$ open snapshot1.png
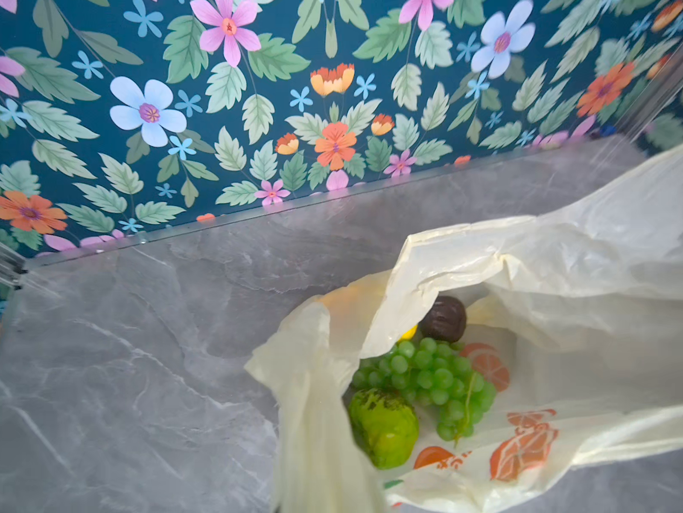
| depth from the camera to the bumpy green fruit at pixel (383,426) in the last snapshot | 28.1 cm |
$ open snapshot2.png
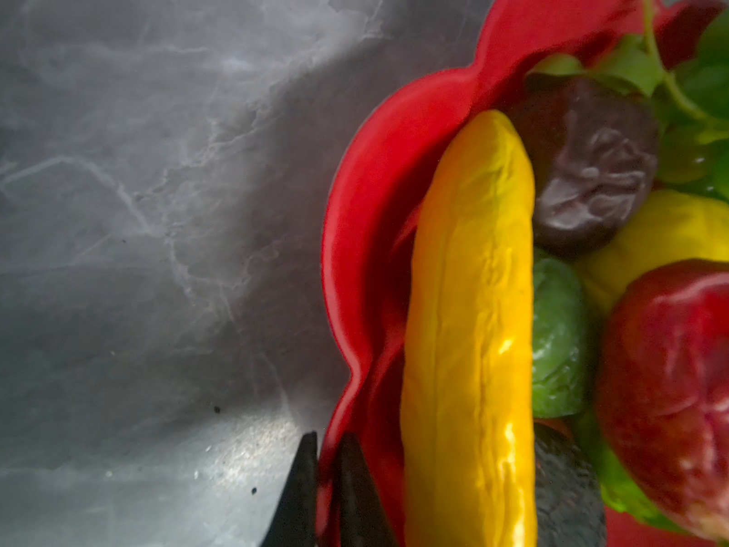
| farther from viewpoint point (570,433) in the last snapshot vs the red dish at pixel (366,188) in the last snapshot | Point (570,433) in the last snapshot |
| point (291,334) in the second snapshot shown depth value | 12.2 cm |
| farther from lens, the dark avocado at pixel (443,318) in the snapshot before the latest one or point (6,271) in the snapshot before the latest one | Point (6,271) in the snapshot before the latest one |
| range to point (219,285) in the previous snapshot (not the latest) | 43.9 cm |
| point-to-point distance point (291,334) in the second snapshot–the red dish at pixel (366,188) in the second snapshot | 6.7 cm |
